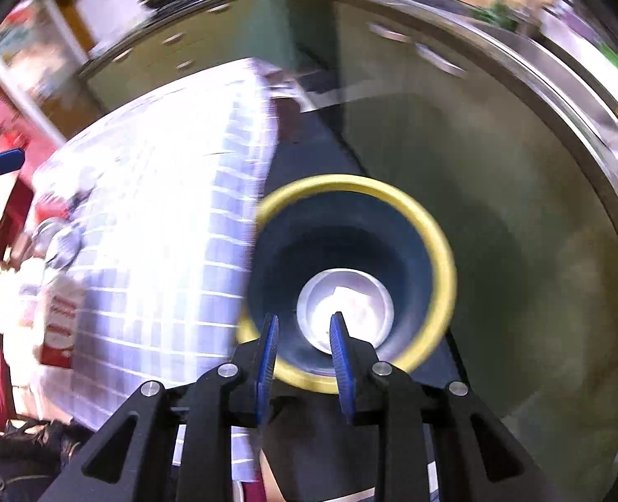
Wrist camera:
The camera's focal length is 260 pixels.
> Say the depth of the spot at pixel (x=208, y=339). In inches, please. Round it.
About 7 inches.
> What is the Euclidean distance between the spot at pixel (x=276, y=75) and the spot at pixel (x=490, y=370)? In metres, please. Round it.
About 0.84 metres.
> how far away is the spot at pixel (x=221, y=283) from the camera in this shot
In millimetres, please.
About 212 millimetres.
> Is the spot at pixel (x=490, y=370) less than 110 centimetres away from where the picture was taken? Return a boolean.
True
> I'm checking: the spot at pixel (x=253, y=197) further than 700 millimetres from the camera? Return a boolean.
False
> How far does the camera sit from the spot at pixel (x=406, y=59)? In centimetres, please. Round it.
About 41 centimetres.
